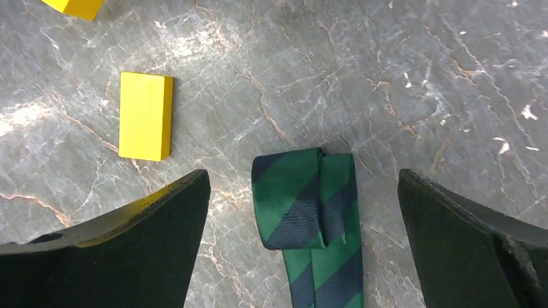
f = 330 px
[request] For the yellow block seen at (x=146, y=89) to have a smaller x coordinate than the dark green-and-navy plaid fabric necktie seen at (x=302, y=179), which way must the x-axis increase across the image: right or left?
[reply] Right
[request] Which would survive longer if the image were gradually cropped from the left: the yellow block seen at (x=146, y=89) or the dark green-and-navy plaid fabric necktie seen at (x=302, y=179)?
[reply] The dark green-and-navy plaid fabric necktie
